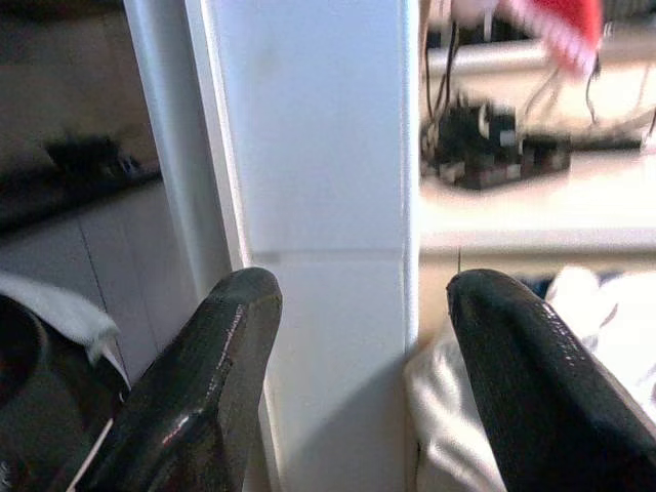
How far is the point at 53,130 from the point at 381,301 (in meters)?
0.98

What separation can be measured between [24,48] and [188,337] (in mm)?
1123

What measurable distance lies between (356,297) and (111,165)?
847 millimetres

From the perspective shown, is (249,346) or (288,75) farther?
(288,75)

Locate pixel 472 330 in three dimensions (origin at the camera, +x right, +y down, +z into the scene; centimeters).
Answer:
(2.9, 1.8, 8.7)

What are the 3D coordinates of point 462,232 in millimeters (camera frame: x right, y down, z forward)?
(162, -17, 516)

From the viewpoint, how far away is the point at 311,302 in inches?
12.22

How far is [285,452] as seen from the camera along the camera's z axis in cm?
37.2

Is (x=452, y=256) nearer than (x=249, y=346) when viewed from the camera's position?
No

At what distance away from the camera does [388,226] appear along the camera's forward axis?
0.28m

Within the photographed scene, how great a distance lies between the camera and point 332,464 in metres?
0.37

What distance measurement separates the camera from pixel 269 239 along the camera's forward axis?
293 millimetres

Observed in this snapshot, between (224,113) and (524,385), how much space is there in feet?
0.79

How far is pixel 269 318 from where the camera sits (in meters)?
0.09

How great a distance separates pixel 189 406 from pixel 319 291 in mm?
249

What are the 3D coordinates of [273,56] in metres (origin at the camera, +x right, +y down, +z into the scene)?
(-0.035, -0.112, 0.246)

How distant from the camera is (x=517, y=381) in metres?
0.07

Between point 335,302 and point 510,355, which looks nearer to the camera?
point 510,355

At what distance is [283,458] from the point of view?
14.80 inches

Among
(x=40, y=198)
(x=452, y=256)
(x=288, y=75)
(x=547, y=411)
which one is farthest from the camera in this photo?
(x=40, y=198)

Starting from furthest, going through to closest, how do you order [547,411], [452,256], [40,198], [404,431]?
[40,198]
[452,256]
[404,431]
[547,411]

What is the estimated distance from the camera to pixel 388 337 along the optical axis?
315 mm
